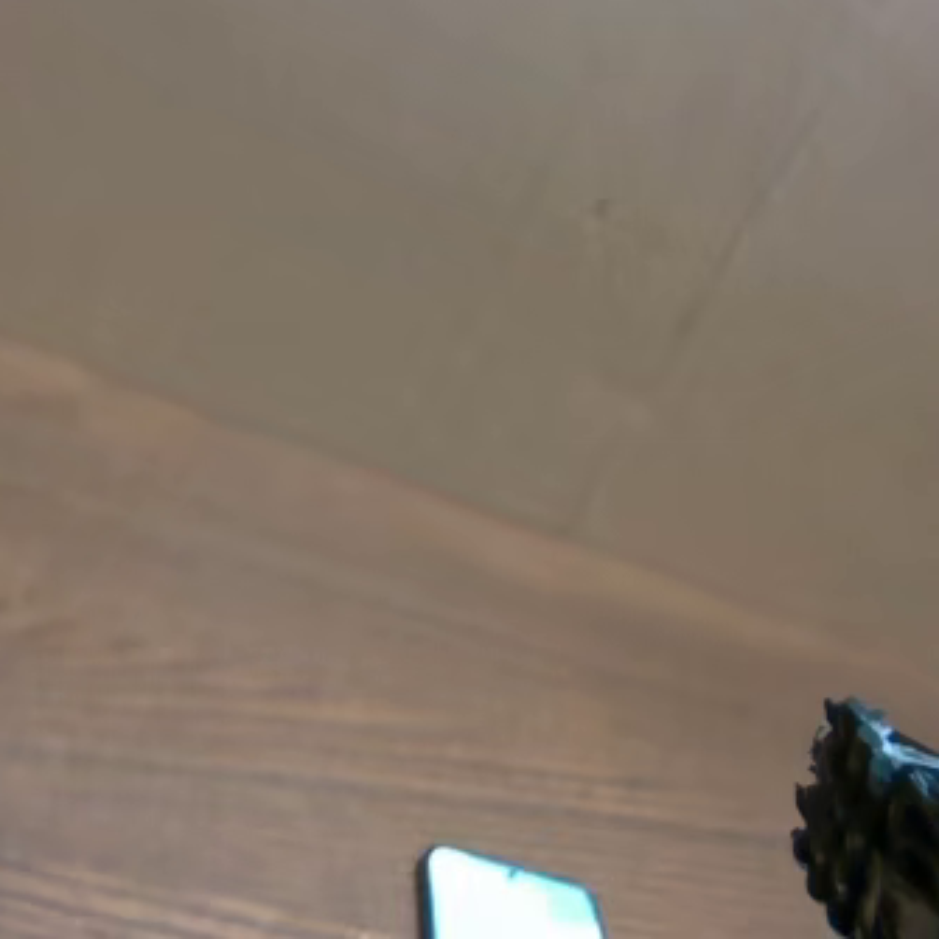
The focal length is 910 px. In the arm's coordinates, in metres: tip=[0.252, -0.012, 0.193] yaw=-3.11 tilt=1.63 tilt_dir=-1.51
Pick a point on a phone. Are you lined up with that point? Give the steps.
Phone: at (491, 898)
Where the gripper would land if it went straight down: below the image
Offset right in the image ≈ 0.133 m
Offset up in the image ≈ 0.180 m
Image right, in the arm's axes = (cos(yaw), sin(yaw)) = (cos(-3.11), sin(-3.11)) = (-1.000, -0.032)
Image up, in the arm's axes = (-sin(yaw), cos(yaw)) = (0.032, -1.000)
Move = offset right × image right + offset up × image up = 0.133 × (-1.000, -0.032) + 0.180 × (0.032, -1.000) = (-0.127, -0.184) m
Target = tip + move = (0.252, -0.012) + (-0.127, -0.184) = (0.125, -0.196) m
Distance to move = √((-0.127)² + (-0.184)²) = 0.224 m
Lined up (within 0.02 m)? 0.224 ≥ 0.02, so no
